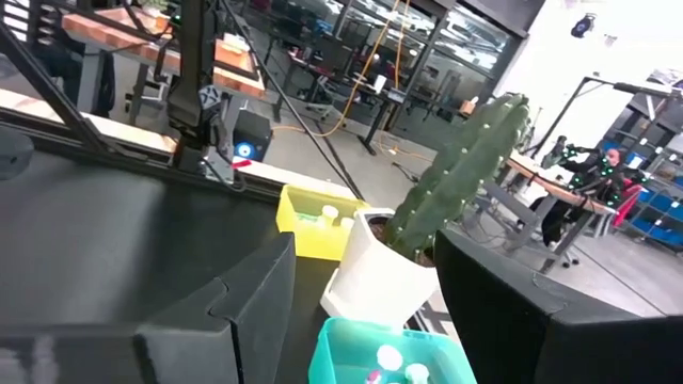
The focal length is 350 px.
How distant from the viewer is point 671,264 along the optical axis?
5.28 m

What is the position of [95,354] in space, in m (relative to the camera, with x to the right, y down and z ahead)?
(-0.025, 0.017, 0.035)

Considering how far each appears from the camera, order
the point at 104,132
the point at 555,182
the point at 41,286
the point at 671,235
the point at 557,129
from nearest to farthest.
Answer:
the point at 41,286 < the point at 104,132 < the point at 555,182 < the point at 557,129 < the point at 671,235

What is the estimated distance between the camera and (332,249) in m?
0.57

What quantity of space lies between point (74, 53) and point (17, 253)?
4.930ft

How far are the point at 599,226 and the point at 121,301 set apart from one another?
342.5cm

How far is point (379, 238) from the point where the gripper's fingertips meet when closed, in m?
0.36

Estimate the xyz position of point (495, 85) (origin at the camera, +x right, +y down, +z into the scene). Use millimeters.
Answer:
(2319, -1537, 5117)

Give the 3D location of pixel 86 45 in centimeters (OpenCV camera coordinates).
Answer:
(-96.4, -55.3, 131.6)

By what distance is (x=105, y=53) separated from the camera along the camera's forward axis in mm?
1366

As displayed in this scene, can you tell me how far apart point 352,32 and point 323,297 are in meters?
4.33

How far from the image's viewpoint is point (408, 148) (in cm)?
512.0

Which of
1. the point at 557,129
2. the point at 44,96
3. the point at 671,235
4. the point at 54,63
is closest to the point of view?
the point at 44,96

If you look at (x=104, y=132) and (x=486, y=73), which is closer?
(x=104, y=132)

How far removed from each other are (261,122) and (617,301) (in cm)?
354.6

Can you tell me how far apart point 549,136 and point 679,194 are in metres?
3.44

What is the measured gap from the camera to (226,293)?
0.218 ft

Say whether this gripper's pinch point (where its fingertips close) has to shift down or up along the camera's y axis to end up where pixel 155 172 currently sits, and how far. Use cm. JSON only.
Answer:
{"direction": "up", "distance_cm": 4.8}

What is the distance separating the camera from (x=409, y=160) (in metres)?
4.61

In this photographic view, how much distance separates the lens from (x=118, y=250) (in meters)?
0.41

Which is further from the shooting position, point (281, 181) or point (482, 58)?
point (482, 58)

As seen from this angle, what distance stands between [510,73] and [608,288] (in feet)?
10.25

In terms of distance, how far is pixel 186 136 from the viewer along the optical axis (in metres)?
0.59

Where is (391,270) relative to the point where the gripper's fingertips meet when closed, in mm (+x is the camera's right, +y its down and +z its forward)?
(50, 76, 297)

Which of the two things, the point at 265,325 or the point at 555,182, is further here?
the point at 555,182

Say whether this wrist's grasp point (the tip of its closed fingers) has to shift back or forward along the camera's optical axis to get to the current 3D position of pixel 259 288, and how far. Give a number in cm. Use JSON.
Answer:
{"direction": "back", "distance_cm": 3.9}

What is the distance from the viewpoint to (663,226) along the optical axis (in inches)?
212.18
